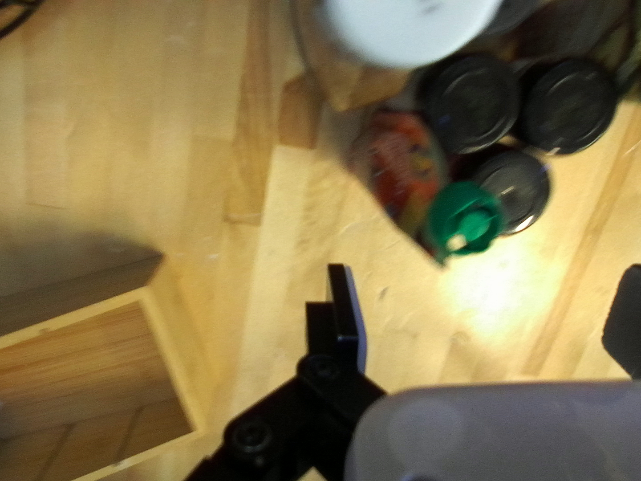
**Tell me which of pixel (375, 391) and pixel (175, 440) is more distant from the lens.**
pixel (175, 440)

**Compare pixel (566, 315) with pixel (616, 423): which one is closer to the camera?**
pixel (616, 423)

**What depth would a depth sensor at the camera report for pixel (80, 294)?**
about 0.308 meters

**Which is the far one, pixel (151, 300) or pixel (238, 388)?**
pixel (238, 388)

